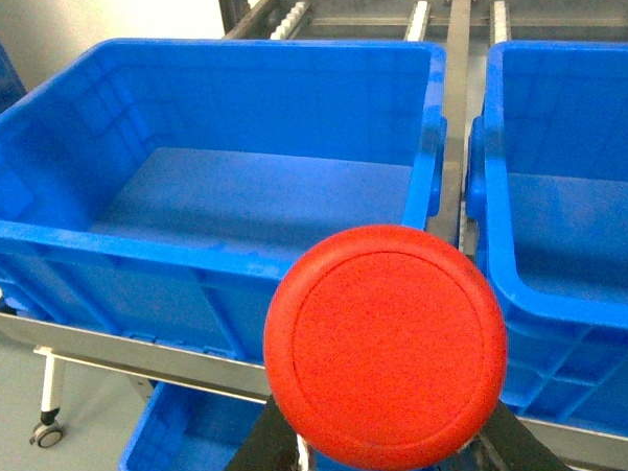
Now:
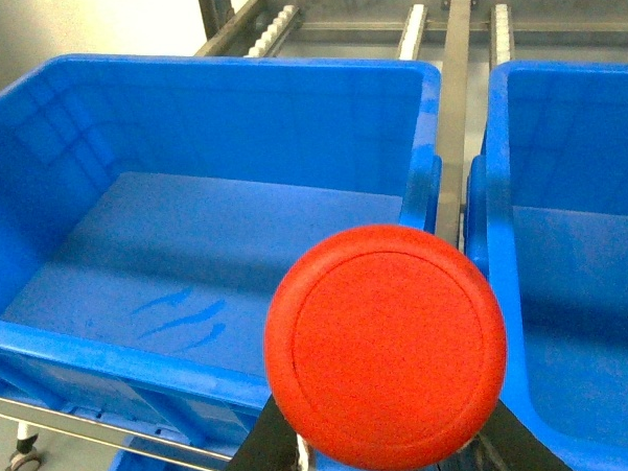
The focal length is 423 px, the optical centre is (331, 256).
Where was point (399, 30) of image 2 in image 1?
[404, 25]
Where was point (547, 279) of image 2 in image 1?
[537, 232]
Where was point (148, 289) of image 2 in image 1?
[187, 244]
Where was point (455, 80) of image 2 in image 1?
[456, 69]
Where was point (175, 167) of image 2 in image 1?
[205, 142]
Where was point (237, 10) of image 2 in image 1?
[253, 6]
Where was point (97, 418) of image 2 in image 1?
[152, 342]
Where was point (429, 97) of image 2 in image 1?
[437, 71]
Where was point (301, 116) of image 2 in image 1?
[323, 92]
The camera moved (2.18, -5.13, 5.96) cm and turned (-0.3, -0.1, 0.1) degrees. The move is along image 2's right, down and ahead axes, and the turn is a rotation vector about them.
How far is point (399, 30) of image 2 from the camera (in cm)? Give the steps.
Same point in image 1: (404, 25)
Lens distortion: small
Corrected for the turn = (404, 25) rotated by (0.3, 0.1, -0.1) degrees = (405, 22)
Shift in y = 22 - 30 = -8 px, too small to triangulate
Depth by eye ≈ 91.7 cm
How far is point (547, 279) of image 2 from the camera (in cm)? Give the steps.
Same point in image 1: (537, 232)
Lens distortion: small
Corrected for the turn = (537, 232) rotated by (0.3, 0.1, -0.1) degrees = (538, 229)
Shift in y = 229 - 279 = -50 px
Pixels from centre = 229 - 256 = -27 px
Depth = (focal length * move down - pixels from centre * move ahead) / shift = (423 * (-5.13) - (-27) * 5.96) / (-50) = (-2169.99 - (-160.92)) / (-50) = -2009.07 / (-50) = 40.2 cm
